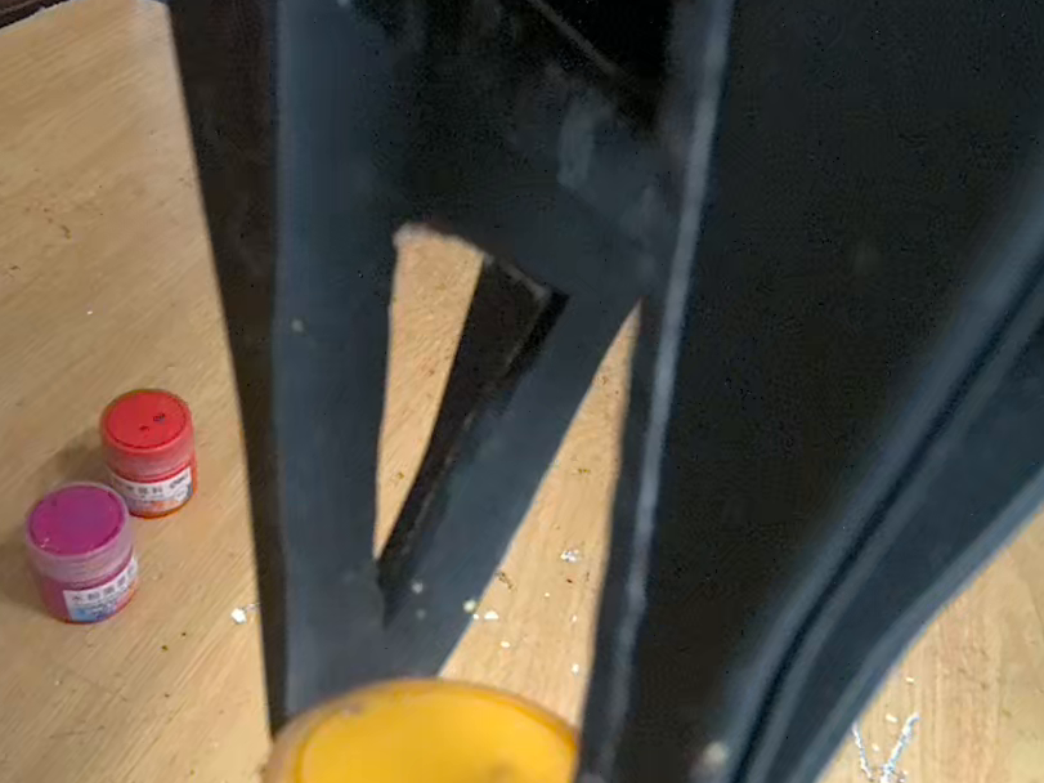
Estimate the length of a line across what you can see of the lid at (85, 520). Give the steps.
Real size ≈ 3.1 cm
Edge pixels: (27, 520), (125, 520)
Apparent size = 125 - 27 = 98 px
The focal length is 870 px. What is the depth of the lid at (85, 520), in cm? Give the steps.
Depth = focal length · real size / apparent size = 870 · 3.1 / 98 = 27.5 cm
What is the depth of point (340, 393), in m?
0.076
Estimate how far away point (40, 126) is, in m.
0.514
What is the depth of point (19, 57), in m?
0.571
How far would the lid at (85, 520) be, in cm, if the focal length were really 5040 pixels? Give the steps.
Depth = focal length · real size / apparent size = 5040 · 3.1 / 98 = 159.4 cm
